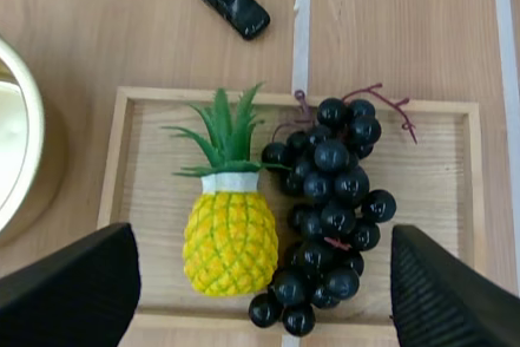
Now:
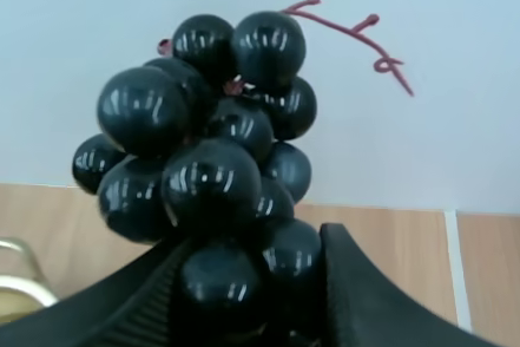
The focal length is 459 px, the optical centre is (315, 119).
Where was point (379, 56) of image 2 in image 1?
out of view
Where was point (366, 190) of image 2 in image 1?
out of view
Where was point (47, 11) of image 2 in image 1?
out of view
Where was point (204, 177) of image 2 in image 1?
moved
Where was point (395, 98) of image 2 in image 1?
out of view
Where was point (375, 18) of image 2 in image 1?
out of view
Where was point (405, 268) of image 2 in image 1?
[440, 6]
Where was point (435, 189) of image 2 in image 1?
out of view
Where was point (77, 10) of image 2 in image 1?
out of view
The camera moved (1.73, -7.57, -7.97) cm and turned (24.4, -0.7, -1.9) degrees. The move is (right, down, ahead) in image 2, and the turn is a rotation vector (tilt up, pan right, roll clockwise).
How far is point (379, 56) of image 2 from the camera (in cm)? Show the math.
In image 1: out of view, so can't triangulate
Depth by eye ~ 31.4 cm
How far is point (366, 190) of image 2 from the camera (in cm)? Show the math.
In image 1: out of view, so can't triangulate
Depth by eye ~ 47.2 cm
